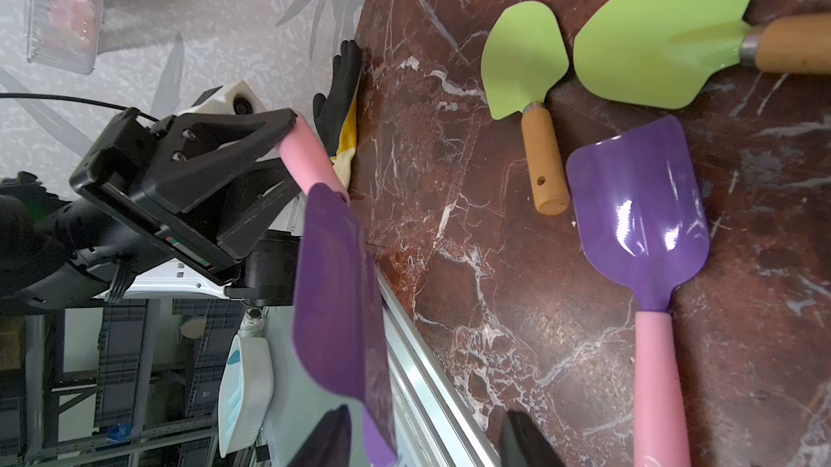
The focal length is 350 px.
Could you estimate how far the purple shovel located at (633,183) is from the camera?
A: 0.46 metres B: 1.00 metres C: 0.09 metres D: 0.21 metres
D: 0.21 metres
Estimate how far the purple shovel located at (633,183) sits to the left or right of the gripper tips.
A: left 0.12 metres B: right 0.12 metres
B: right 0.12 metres
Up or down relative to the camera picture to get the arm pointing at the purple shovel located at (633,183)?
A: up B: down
A: up
